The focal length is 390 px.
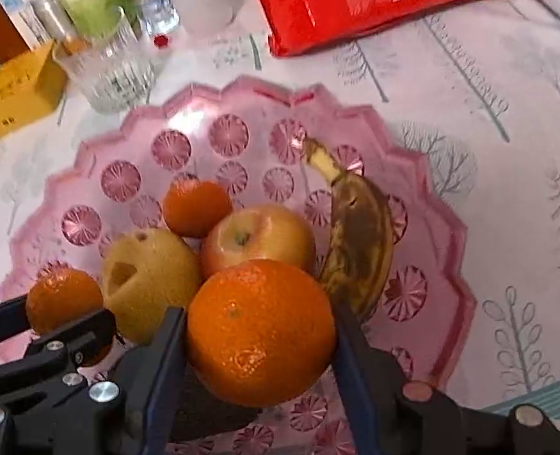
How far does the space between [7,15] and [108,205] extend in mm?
439

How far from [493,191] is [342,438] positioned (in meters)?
0.20

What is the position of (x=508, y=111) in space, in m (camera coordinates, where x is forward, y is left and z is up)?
(0.282, -0.196, 0.096)

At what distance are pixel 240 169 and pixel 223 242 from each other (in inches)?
2.91

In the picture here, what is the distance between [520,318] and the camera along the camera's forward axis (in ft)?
0.69

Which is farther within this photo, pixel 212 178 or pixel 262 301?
pixel 212 178

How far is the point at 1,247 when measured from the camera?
1.037 ft

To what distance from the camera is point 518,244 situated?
233 millimetres

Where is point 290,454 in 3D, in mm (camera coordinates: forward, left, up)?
(172, -7, -113)

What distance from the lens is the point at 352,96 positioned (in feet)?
1.04

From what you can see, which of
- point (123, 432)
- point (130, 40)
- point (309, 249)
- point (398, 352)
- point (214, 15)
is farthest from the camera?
point (214, 15)

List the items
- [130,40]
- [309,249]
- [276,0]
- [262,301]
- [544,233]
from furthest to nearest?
[130,40] → [276,0] → [544,233] → [309,249] → [262,301]

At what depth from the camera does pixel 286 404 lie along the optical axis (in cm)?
20.2

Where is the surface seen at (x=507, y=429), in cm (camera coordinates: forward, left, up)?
(6.6, -5.0, -4.4)

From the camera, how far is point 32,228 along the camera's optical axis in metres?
0.23

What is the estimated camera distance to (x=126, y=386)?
0.08 m

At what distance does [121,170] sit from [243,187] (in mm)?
90

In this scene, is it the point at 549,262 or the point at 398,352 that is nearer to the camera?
the point at 398,352

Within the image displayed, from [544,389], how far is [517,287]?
0.07 meters

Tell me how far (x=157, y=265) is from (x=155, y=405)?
5.44 inches

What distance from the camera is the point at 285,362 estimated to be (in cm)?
9.8

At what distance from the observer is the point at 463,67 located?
31.2cm
